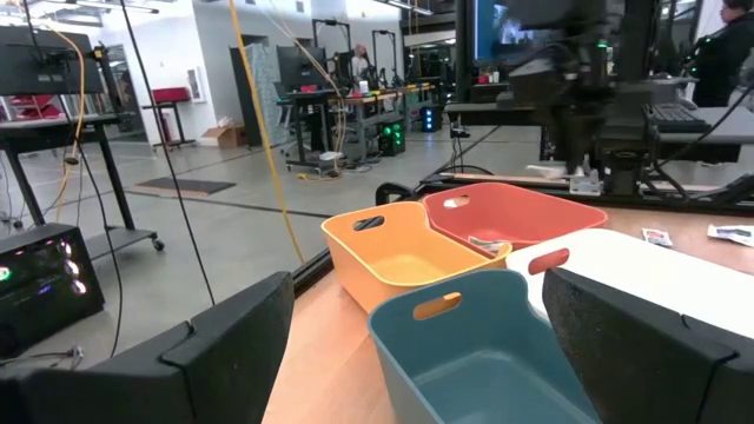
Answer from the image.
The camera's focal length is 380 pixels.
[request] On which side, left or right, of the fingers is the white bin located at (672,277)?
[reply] right
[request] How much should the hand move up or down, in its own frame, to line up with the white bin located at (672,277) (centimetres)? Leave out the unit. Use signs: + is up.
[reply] -9.8
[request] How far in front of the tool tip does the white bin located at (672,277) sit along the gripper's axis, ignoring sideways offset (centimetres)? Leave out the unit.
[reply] 17.8
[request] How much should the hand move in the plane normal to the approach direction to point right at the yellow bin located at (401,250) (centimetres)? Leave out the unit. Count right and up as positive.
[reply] [1.8, -17.7]
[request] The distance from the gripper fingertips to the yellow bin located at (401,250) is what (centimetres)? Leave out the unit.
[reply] 43.7
